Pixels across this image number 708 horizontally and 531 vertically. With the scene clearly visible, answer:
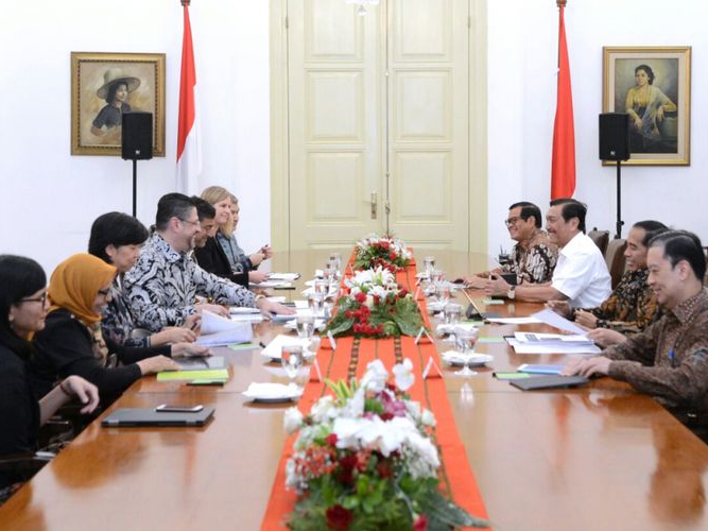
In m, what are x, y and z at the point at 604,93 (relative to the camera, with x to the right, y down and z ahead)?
(2.51, -1.72, 11.74)

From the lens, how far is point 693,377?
3.79 metres

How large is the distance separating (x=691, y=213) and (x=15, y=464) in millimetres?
9720

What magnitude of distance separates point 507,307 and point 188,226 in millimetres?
1744

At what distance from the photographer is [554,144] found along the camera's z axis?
1161cm

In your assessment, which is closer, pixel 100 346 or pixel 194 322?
pixel 100 346

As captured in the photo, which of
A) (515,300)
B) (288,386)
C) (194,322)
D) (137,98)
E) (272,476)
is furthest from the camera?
(137,98)

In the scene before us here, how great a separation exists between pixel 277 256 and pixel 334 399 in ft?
25.5

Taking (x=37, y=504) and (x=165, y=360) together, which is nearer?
(x=37, y=504)

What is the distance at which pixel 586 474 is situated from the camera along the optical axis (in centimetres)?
280

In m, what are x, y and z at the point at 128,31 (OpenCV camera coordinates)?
(-2.25, -2.34, 11.68)

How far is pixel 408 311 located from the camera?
5119 mm

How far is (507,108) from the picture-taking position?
12.0 meters

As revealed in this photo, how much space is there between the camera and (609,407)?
3.58m

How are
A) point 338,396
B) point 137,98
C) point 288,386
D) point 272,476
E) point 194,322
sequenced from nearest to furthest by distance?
point 338,396 → point 272,476 → point 288,386 → point 194,322 → point 137,98

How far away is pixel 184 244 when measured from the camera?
19.2 feet

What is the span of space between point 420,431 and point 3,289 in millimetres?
1705

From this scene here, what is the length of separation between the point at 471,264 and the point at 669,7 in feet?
14.6

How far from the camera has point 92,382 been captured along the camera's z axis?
13.4 ft

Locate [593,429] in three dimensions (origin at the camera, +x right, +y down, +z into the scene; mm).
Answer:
(670, 458, 3272)

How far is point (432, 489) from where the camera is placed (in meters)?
2.15

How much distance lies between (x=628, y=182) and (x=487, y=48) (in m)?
1.98
